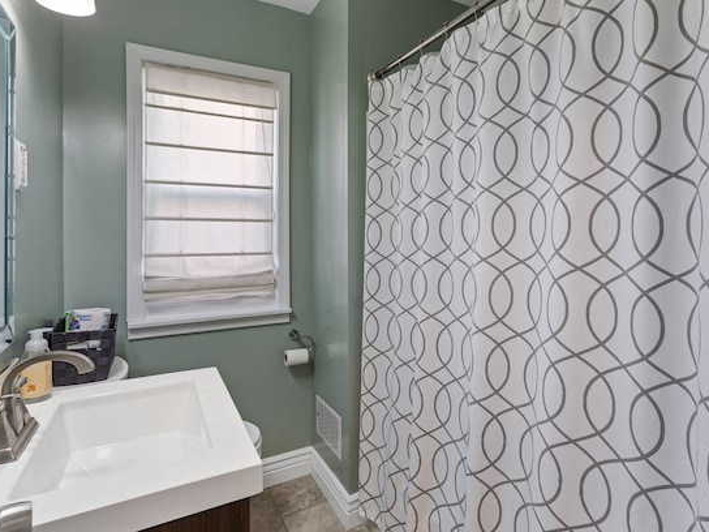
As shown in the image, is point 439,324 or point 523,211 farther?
point 439,324

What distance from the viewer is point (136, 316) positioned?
1897mm

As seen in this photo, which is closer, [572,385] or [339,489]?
[572,385]

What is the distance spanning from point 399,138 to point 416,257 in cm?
50

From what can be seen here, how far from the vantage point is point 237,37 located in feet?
6.73

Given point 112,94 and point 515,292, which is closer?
point 515,292

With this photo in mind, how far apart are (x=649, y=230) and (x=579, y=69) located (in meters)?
0.41

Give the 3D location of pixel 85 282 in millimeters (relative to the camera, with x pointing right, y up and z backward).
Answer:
(-1186, -73, -1814)

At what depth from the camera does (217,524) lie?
0.83 m

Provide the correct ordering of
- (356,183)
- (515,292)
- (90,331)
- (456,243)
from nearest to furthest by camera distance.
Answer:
(515,292)
(456,243)
(90,331)
(356,183)

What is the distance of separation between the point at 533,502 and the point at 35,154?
1.97 meters

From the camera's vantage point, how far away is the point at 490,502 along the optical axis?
1.15 meters

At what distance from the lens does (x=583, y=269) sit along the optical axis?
90 cm

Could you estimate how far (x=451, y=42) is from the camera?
50.7 inches

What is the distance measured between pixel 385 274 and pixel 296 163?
0.92 meters

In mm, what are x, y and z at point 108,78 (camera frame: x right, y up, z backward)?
(-1091, 836, -1827)

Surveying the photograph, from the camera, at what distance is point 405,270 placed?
1.53 meters

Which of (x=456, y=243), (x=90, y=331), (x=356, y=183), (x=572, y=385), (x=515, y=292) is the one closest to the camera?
(x=572, y=385)

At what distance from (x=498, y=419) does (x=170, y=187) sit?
1.75 metres

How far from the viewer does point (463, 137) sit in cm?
124

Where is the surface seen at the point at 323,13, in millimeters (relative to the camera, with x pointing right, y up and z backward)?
(-149, 1281, -2008)

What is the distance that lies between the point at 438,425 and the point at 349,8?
1801 mm

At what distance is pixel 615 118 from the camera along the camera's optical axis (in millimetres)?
828
